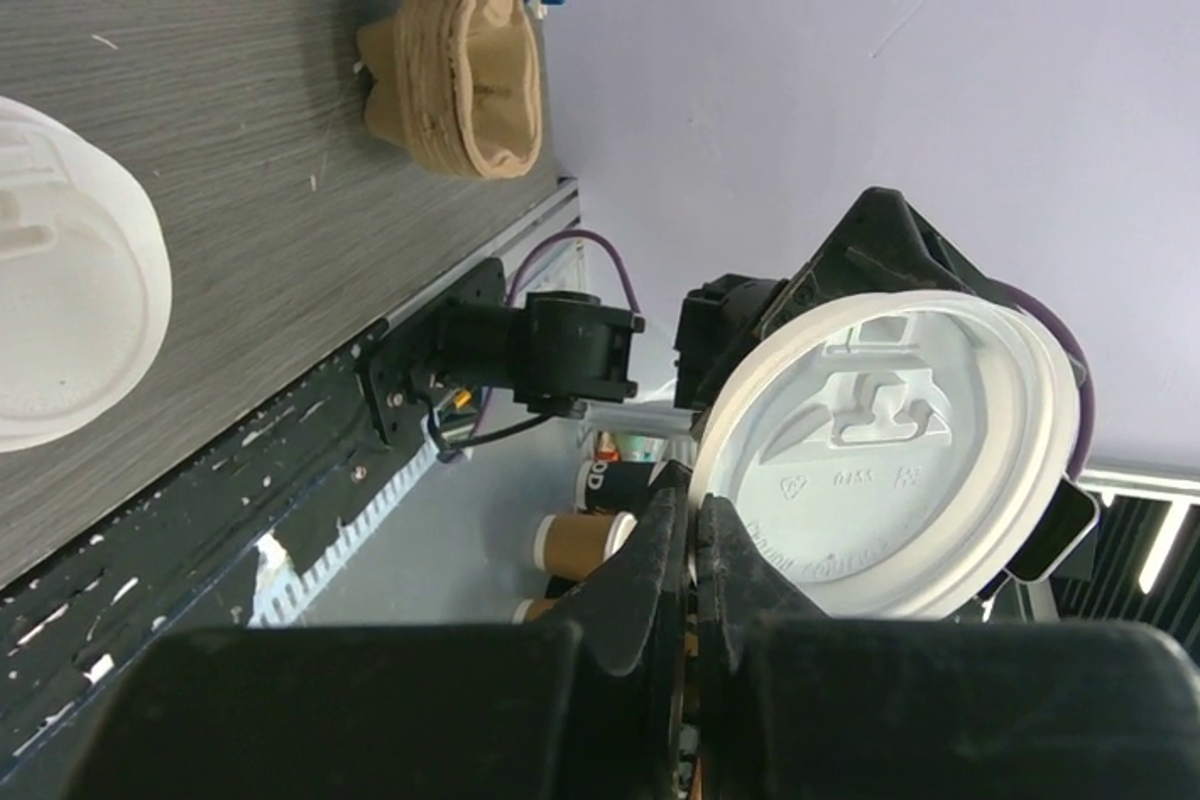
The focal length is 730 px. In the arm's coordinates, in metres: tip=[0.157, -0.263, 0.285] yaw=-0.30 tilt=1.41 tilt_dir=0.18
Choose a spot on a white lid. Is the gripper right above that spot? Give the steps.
White lid: at (891, 430)
Going straight down, the gripper lands at: (1, 433)
Gap right in the picture ≈ 0.031 m
Gap up in the picture ≈ 0.006 m
Picture right, in the arm's axes = (cos(yaw), sin(yaw)) = (cos(-0.30), sin(-0.30)) = (0.955, -0.296)
Picture up, in the arm's axes = (-sin(yaw), cos(yaw)) = (0.296, 0.955)
Move = gap right × picture right + gap up × picture up = 0.031 × (0.955, -0.296) + 0.006 × (0.296, 0.955) = (0.031, -0.003) m
Goal = tip + move = (0.157, -0.263) + (0.031, -0.003) = (0.188, -0.266) m
Distance to move = √(0.031² + (-0.003)²) = 0.031 m
Lined up (within 0.02 m)? 0.031 ≥ 0.02, so no
